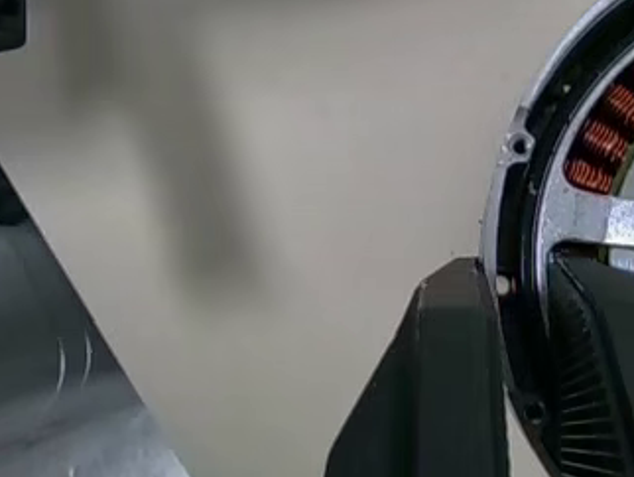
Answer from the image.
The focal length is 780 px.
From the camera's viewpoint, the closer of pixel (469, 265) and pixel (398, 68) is pixel (469, 265).
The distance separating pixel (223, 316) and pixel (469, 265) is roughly 7.0 cm.
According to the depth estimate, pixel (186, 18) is 15.3 cm from the camera.
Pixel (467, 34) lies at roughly 14.0 cm from the camera.
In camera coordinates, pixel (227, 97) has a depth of 15.0 cm.
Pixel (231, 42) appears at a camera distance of 15.1 cm.
